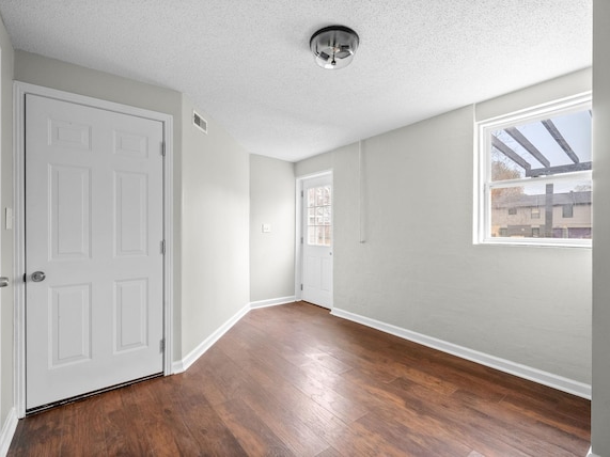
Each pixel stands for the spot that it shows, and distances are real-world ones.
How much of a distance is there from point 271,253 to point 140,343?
264 centimetres

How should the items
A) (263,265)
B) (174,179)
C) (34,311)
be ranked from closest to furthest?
(34,311) → (174,179) → (263,265)

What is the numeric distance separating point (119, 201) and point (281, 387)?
1911 millimetres

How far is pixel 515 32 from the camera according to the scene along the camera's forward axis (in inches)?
70.3

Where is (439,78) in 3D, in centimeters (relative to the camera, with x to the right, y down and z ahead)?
(106, -117, 236)

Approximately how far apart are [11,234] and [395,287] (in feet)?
11.0

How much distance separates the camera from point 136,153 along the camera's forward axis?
2513 mm

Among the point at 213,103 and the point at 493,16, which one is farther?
the point at 213,103

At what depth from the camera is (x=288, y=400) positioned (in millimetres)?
2233

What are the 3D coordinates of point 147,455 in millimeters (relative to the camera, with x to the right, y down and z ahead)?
(-853, 1239, 1729)

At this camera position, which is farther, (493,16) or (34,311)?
(34,311)

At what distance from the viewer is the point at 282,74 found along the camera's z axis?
237 cm

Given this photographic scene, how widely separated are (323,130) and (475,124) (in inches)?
64.2

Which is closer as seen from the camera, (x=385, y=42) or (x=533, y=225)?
(x=385, y=42)

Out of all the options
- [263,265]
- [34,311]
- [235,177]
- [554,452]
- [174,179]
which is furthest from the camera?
[263,265]

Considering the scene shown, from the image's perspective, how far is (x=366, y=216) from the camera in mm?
3965

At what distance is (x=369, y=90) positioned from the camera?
8.53ft

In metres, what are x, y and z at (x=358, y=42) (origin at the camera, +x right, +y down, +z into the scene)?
(0.34, -1.16, 1.91)

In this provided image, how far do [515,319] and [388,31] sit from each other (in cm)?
246

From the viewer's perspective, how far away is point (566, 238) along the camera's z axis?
7.68 feet

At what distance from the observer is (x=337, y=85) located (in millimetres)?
2540

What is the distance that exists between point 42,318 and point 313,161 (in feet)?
12.3

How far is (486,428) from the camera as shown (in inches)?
73.2
